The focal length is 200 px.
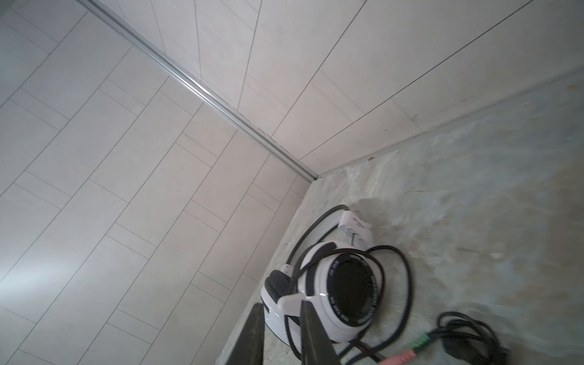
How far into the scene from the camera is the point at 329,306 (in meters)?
0.198

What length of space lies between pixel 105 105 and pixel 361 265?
2.530ft

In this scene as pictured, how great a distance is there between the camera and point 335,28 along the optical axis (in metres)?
0.306

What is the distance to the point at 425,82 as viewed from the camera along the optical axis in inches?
11.74

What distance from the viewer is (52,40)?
57.0 centimetres

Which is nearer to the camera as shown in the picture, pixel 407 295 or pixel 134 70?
pixel 407 295

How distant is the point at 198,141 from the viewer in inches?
25.88

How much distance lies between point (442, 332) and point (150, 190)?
69.4 cm

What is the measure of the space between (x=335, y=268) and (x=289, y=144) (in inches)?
20.03

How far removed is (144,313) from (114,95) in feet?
1.958

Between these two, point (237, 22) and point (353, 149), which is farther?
point (353, 149)

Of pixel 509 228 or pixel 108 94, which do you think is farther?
pixel 108 94

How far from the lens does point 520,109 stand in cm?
22.0

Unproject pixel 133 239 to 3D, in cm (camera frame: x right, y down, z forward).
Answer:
(-42.4, 11.4, 58.8)

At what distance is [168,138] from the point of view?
2.079ft

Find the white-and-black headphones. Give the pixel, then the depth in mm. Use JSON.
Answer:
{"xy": [341, 293], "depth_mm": 205}

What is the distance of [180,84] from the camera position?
65.1 cm

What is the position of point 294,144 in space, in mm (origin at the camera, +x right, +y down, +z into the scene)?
(42, -153, 652)

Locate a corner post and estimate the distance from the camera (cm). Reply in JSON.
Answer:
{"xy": [221, 107], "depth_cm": 66.2}
